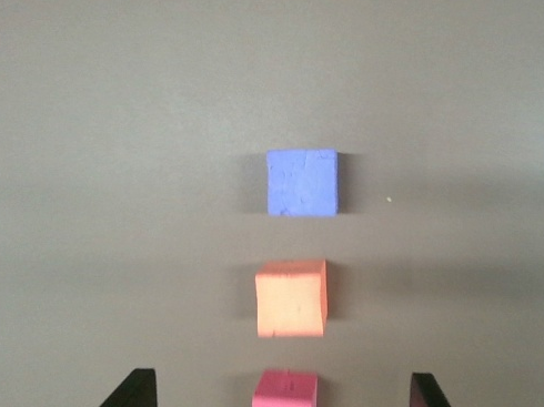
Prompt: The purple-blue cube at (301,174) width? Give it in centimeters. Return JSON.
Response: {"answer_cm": 6.1}

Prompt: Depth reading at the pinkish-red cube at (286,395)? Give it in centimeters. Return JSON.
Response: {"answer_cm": 43.3}

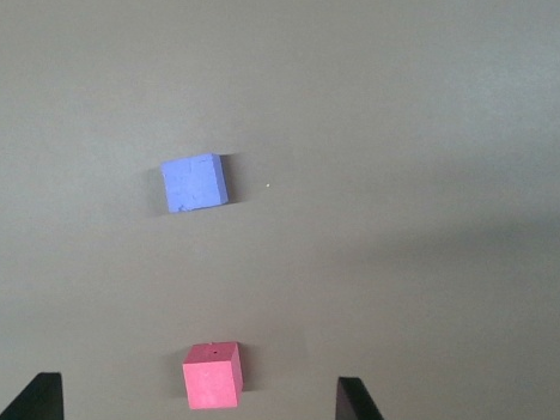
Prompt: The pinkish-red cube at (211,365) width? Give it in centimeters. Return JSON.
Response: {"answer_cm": 6.9}

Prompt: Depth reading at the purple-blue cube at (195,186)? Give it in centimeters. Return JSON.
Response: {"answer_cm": 52.6}

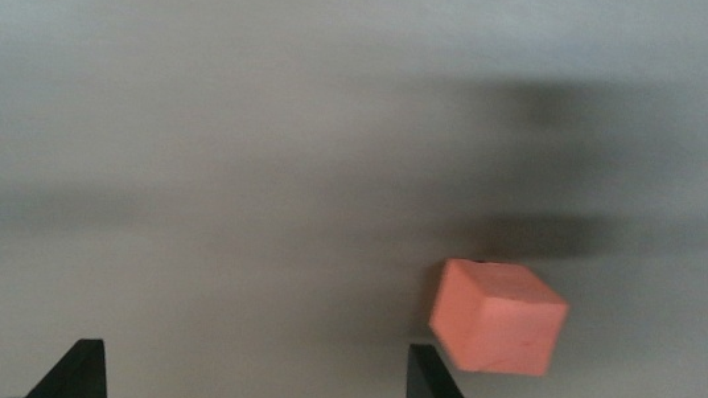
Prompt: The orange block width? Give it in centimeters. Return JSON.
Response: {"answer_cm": 8.9}

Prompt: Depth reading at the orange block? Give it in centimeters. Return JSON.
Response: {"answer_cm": 33.6}

